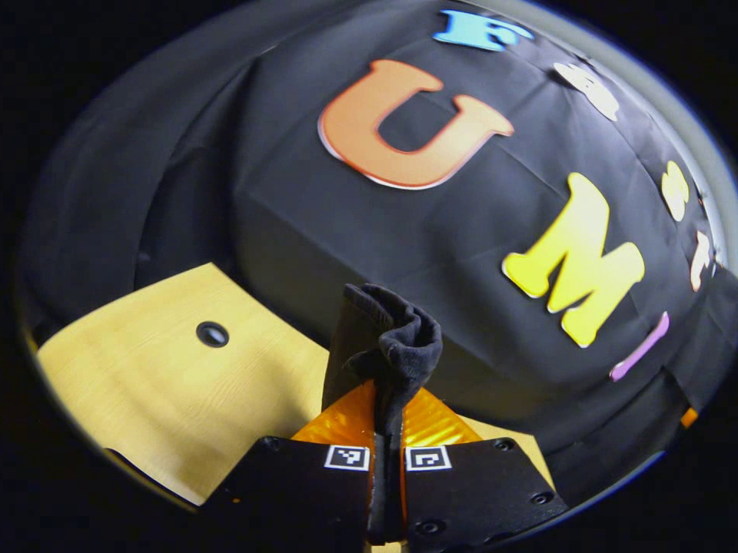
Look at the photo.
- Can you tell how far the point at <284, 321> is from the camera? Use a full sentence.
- The estimated depth of the point at <284, 321> from the camera is 50.6 cm.
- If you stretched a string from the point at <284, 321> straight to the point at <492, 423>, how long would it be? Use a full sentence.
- Taking depth into account, the point at <284, 321> and the point at <492, 423> are 67.6 cm apart.
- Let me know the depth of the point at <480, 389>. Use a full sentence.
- The point at <480, 389> appears at a camera distance of 49.5 cm.
